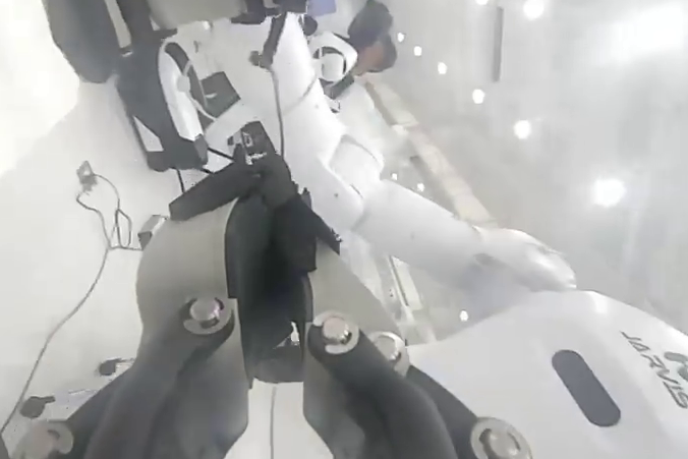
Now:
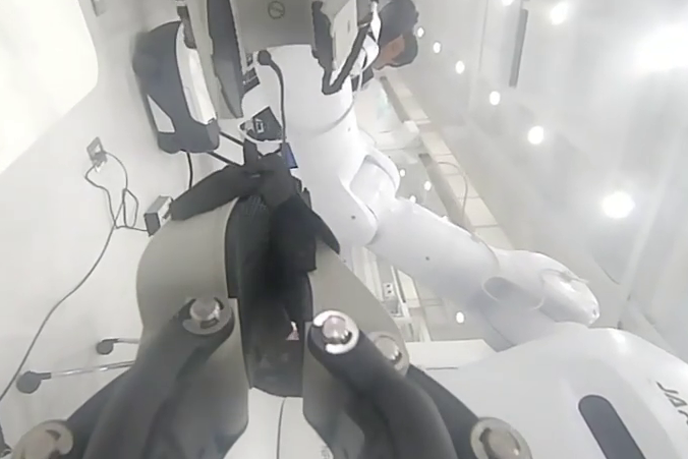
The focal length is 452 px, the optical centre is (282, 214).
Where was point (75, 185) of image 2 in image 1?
[67, 208]
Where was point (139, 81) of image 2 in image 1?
[125, 104]
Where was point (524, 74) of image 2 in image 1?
[506, 70]
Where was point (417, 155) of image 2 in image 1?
[408, 158]
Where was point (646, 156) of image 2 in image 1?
[631, 140]
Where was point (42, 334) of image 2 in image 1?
[43, 359]
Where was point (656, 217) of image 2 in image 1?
[647, 199]
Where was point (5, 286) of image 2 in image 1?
[4, 312]
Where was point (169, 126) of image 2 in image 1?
[157, 145]
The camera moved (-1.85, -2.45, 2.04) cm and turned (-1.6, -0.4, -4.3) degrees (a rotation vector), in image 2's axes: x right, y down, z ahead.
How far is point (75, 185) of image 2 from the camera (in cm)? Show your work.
Match in image 1: (67, 208)
Lens distortion: small
With the camera's turn undone = (67, 208) rotated by (1.6, 0.4, 4.3) degrees = (72, 179)
Shift in y = 179 - 185 = -6 px, too small to triangulate
Estimated depth ≈ 178.9 cm
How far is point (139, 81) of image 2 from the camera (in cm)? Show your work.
Match in image 1: (125, 104)
Lens distortion: small
With the camera's turn undone = (125, 104) rotated by (1.6, 0.4, 4.3) degrees = (137, 79)
Shift in x = 137 - 139 = -2 px, too small to triangulate
Estimated depth ≈ 244.5 cm
